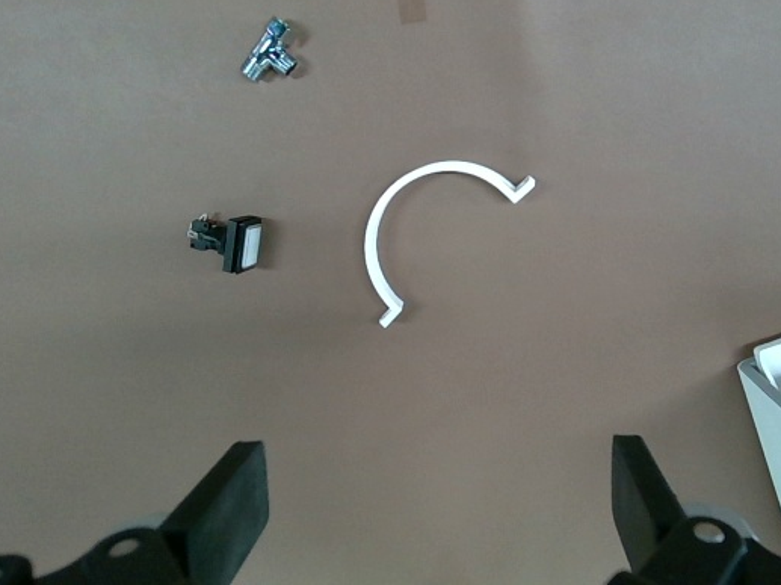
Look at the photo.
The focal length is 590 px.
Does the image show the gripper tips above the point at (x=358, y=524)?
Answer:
Yes.
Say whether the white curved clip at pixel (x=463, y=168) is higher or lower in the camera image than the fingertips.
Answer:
Higher.
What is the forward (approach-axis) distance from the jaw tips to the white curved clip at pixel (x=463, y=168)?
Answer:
Approx. 38.9 centimetres.
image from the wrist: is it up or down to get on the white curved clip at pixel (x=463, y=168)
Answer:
Up.
